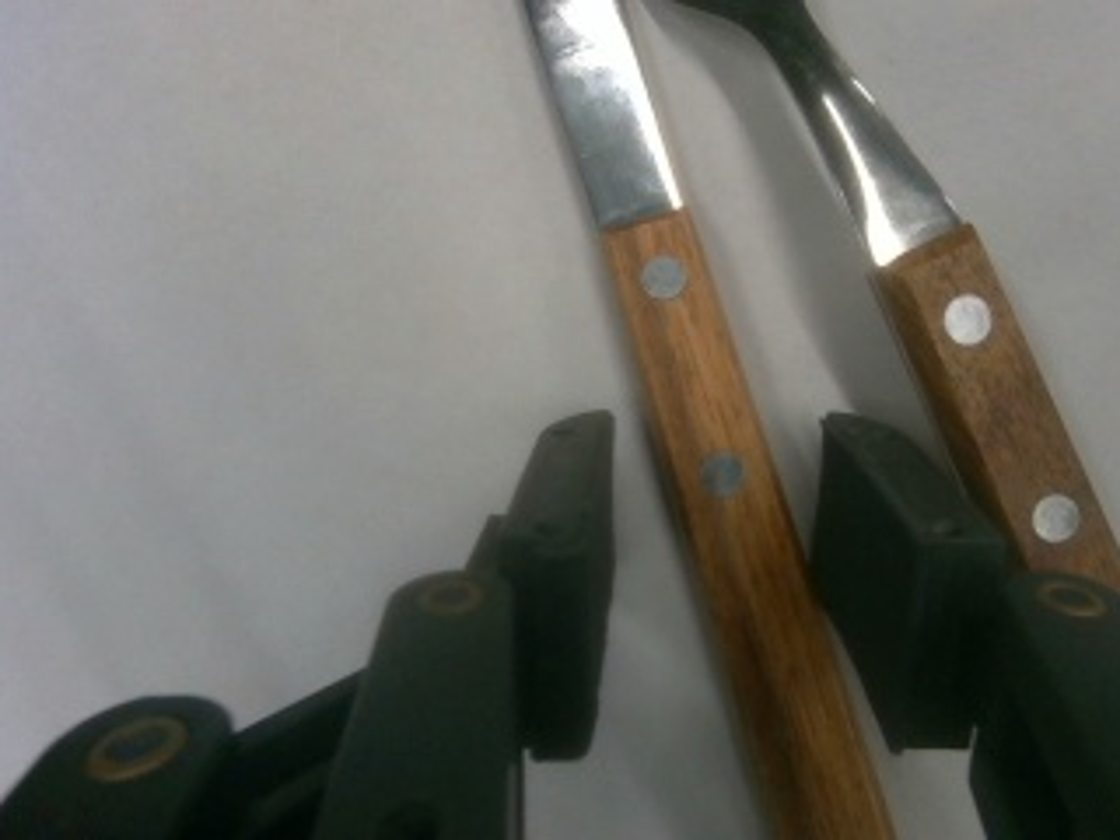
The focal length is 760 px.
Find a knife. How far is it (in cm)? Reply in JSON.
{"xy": [803, 740], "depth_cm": 8.4}
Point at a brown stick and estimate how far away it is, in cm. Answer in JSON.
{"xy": [974, 362], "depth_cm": 9.3}
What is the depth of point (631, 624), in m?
0.111
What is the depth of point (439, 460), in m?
0.113
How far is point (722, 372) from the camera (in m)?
0.091
